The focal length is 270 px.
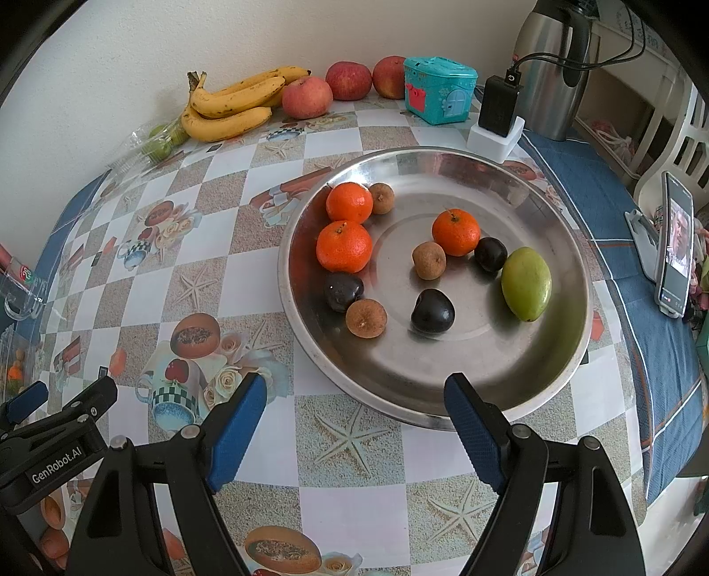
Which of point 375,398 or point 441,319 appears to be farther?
point 441,319

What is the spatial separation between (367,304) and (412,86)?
1.010 feet

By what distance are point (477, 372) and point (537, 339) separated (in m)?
0.055

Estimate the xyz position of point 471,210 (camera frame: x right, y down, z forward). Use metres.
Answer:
(0.107, -0.085, 0.219)

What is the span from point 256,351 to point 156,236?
0.687ft

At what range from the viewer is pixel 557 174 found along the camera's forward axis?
0.242 meters

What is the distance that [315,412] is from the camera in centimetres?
16.1

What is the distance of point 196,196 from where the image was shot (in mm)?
269

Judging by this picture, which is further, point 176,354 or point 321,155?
point 321,155

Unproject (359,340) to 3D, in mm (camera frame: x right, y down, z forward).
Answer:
(4, 23, 177)

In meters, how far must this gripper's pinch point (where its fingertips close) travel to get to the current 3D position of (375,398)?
0.015

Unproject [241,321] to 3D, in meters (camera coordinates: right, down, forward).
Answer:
(-0.085, 0.013, 0.194)

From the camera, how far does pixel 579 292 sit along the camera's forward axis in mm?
148

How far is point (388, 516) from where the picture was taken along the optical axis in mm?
128

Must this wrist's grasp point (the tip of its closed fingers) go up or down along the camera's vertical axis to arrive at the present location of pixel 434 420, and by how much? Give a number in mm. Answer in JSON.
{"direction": "down", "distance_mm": 22}

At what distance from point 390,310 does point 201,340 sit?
0.483 ft

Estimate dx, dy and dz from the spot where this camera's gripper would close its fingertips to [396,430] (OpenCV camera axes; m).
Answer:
(0.026, 0.041, 0.023)

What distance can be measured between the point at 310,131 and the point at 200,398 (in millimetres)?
325

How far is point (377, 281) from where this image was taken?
19.7cm

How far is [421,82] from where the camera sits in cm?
24.4

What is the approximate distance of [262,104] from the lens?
306 mm

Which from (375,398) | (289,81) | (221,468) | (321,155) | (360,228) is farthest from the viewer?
(289,81)

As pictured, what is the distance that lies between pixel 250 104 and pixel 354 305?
349mm

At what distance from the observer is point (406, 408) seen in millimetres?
128

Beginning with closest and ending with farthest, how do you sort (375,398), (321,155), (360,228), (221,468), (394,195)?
(221,468) < (375,398) < (360,228) < (394,195) < (321,155)

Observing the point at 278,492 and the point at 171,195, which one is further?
the point at 171,195

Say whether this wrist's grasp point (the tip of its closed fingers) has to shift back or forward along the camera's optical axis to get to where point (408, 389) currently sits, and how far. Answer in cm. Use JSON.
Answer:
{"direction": "forward", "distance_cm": 2.6}
